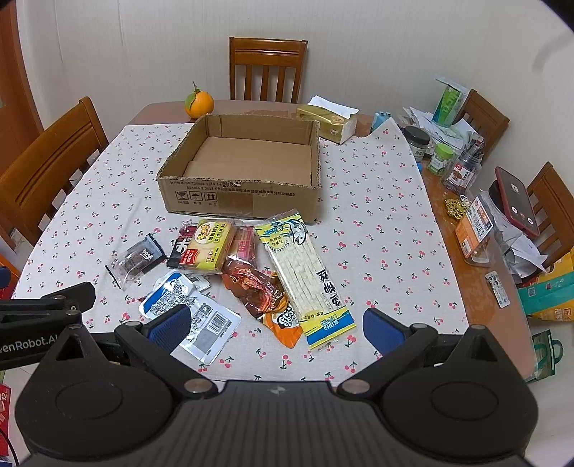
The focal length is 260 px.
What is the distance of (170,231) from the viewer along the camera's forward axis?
0.407 meters

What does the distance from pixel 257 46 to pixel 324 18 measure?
370 mm

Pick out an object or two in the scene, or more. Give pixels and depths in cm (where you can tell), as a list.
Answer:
- silver-black packet [135,259]: 35.1 cm
- gold tissue box [328,122]: 57.6 cm
- white-blue pouch [194,316]
- yellow cracker pack [210,244]: 34.3 cm
- phone [517,201]
- red-orange pouch [260,287]: 33.6 cm

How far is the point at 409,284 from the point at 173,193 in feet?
1.294

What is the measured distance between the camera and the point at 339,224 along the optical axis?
44.1 cm

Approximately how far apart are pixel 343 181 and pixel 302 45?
0.983m

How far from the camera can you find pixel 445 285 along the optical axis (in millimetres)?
377

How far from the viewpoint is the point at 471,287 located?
0.379m

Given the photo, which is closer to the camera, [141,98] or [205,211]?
[205,211]

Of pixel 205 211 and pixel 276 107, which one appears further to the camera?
pixel 276 107

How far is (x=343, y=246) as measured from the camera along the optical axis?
0.412 m

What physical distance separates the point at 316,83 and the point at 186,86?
0.724 meters

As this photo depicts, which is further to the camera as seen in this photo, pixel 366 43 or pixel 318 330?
pixel 366 43

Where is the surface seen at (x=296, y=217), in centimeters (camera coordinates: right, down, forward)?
(2.7, -4.1, 37.6)

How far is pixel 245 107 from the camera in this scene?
2.340 feet

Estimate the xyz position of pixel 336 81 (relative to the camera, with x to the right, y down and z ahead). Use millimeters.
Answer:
(316, -880, 1211)

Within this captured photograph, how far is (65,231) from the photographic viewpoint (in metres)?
0.388

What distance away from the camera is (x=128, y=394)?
4.7cm
